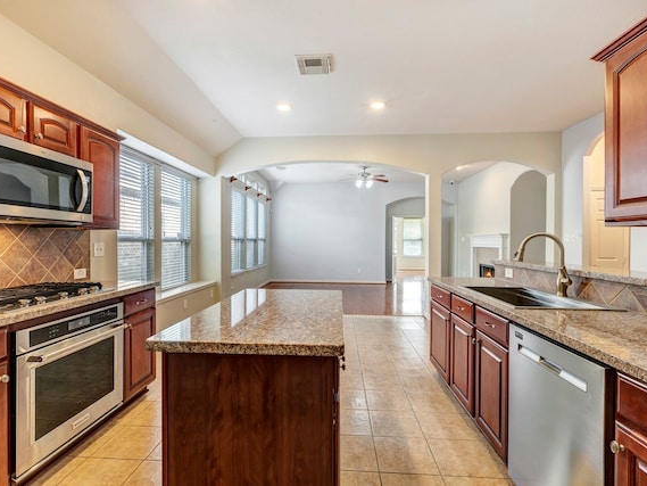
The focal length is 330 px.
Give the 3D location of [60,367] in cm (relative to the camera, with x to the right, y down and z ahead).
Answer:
(-143, 68, 176)

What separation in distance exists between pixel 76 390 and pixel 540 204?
305 inches

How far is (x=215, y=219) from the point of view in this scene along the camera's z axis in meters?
5.16

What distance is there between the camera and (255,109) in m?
4.11

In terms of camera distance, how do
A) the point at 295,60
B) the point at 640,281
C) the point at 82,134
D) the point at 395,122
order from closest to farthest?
the point at 640,281, the point at 82,134, the point at 295,60, the point at 395,122

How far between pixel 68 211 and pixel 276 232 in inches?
302

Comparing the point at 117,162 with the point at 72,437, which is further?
the point at 117,162

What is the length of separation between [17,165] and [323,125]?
3659 mm

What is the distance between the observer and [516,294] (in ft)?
8.47

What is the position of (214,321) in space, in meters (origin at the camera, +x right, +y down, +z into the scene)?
(-0.50, 0.36, 1.51)

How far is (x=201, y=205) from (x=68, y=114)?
309cm

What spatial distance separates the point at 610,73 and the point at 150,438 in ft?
10.7

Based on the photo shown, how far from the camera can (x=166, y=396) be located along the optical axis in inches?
49.4

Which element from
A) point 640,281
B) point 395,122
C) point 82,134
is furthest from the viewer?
point 395,122

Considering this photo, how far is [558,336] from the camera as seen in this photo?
4.47 ft

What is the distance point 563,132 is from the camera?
5.03 metres

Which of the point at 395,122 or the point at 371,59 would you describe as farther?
the point at 395,122

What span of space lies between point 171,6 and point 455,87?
9.25 ft

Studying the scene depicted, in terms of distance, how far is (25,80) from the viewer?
208cm

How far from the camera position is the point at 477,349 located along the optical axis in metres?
2.18

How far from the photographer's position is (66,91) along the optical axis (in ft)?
7.81

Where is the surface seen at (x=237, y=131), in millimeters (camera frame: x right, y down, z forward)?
(-1292, -1659, 4888)
